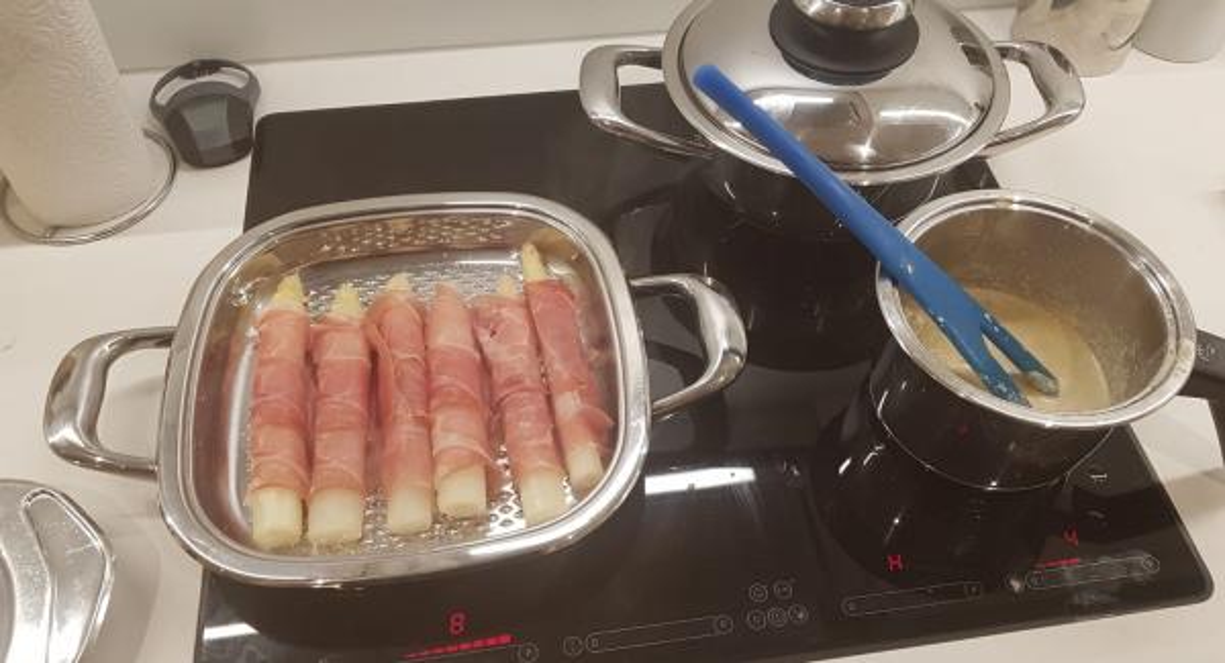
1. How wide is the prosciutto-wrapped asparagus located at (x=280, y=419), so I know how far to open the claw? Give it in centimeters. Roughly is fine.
3 centimeters, roughly.
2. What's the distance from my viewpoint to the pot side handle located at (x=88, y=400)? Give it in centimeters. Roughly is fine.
It's about 63 centimeters away.
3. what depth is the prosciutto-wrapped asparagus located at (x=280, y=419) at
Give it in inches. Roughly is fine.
26 inches from the camera.
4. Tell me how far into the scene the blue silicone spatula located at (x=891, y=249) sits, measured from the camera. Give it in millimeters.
That's 636 millimeters.
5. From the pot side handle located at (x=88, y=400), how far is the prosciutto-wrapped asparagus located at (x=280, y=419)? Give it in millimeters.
That's roughly 96 millimeters.
